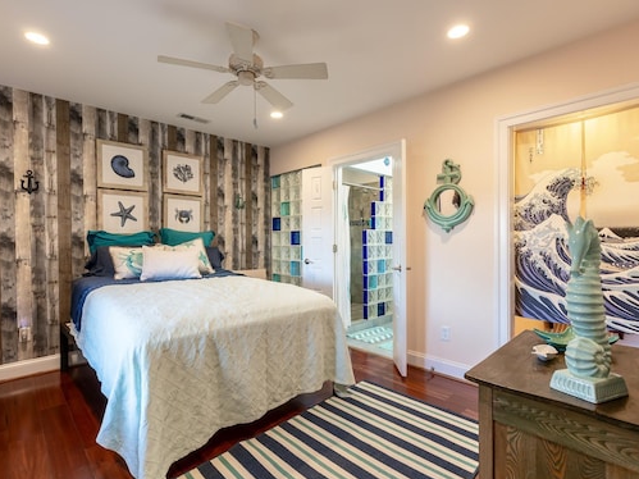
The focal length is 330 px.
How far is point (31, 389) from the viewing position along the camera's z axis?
2.49 m

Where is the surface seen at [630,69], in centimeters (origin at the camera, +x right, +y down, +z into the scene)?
(184, -101, 210)

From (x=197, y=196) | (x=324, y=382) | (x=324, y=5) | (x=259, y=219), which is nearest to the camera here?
(x=324, y=5)

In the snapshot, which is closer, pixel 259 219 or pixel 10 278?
pixel 10 278

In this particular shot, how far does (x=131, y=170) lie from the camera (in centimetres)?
339

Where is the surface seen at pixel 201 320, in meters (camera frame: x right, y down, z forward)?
(-0.62, 0.42, 1.70)

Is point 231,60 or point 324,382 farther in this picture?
point 324,382

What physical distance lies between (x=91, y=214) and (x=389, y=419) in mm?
3207

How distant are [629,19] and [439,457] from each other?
2.74m

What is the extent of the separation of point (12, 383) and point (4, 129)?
2.14 m

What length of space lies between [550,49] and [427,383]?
2572mm

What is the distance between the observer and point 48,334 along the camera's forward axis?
289cm

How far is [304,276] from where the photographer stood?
4112 millimetres

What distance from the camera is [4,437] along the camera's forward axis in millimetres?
1862

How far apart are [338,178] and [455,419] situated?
2.53 meters

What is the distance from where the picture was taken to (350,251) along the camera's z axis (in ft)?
14.9

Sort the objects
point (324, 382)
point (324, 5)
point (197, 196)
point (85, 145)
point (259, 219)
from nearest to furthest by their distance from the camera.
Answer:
point (324, 5), point (324, 382), point (85, 145), point (197, 196), point (259, 219)

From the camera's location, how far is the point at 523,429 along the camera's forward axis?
95 cm

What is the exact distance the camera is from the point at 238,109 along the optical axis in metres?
3.28

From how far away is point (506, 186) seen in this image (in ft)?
8.47

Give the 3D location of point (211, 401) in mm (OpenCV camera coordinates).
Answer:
(-569, 848, 1702)

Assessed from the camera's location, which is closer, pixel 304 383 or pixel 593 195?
pixel 304 383

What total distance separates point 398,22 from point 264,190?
9.93ft
